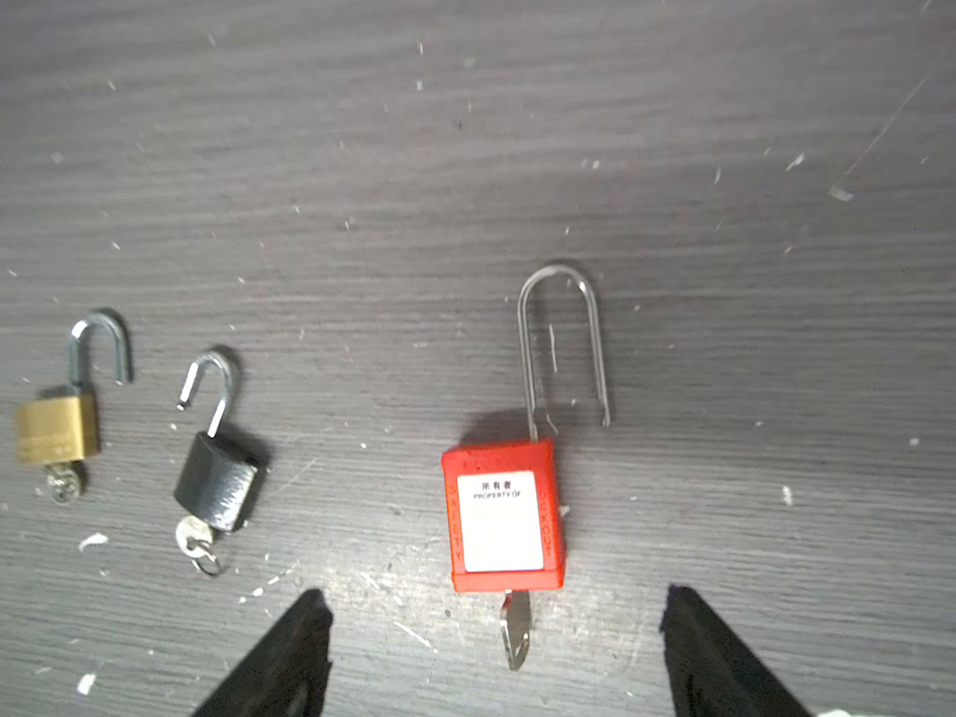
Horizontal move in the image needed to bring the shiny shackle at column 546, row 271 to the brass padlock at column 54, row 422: left.
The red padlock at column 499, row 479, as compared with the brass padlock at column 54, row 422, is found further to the right in the image.
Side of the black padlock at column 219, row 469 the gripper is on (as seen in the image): right
